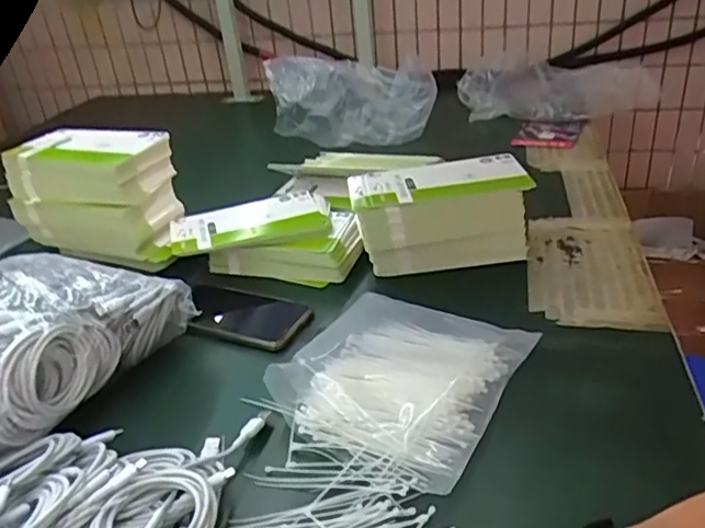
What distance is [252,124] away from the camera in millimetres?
1272

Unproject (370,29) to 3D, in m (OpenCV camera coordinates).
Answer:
(0.037, -0.488, 1.283)

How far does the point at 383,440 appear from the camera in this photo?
0.485m

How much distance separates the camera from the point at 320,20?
1277 mm

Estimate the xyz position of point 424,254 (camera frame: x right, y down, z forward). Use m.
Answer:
(0.080, -0.010, 0.679)

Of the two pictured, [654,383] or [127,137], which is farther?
[127,137]

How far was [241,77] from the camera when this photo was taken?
51.59 inches

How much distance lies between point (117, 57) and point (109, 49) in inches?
0.88

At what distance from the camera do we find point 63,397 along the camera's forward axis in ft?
1.675

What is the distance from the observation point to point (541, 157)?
3.088 feet

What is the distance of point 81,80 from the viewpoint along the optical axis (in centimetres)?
140.5

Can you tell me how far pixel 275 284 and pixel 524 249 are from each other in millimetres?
289

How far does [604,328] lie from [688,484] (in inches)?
5.95

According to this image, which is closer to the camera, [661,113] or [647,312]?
[647,312]

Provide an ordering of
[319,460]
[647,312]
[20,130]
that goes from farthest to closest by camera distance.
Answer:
[20,130] → [647,312] → [319,460]

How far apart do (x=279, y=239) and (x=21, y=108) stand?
1.018m

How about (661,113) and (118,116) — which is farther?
(118,116)

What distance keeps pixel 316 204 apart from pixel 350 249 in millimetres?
97

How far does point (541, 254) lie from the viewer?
701 mm

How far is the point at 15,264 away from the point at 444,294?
1.335ft

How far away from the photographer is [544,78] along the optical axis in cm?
102.0

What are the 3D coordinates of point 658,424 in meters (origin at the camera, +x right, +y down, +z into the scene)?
(0.257, 0.135, 0.511)

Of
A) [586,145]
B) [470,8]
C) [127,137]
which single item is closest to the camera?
[127,137]
